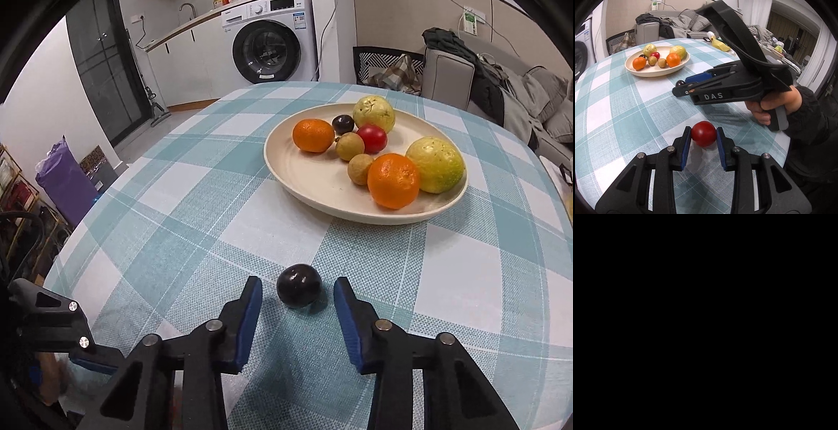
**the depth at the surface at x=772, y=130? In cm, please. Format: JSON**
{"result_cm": 19.8}

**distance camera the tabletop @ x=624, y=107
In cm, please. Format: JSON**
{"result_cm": 17.1}

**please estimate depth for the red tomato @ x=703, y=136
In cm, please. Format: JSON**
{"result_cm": 11.6}

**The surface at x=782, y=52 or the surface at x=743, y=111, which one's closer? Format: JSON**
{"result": "surface at x=743, y=111"}

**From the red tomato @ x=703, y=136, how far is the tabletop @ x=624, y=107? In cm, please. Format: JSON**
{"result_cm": 18.6}

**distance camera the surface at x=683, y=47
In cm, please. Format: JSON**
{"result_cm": 31.0}

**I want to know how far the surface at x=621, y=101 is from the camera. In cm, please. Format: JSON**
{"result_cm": 17.8}

